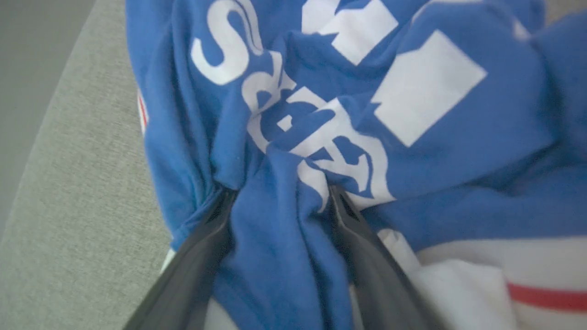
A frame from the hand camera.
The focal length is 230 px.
1. Not the pixel distance, the real one: how far is point (111, 314) from point (117, 193)? Roughly is fine.
~7 centimeters
2. How far off is point (95, 288) from whoever took this picture? Roughly is fine.
~13 centimeters
3. Estimate the real-world distance between point (84, 247) and point (100, 200). Roughly is fine.
~3 centimeters
4. Let me know the depth of point (117, 193). Roughly is fine.
~14 centimeters
5. Please tell me the depth of point (122, 296) as seen from the camera. Roughly is fine.
~13 centimeters
6. What's the distance between point (122, 296) and point (120, 313)? Roughly is fine.
~1 centimeter
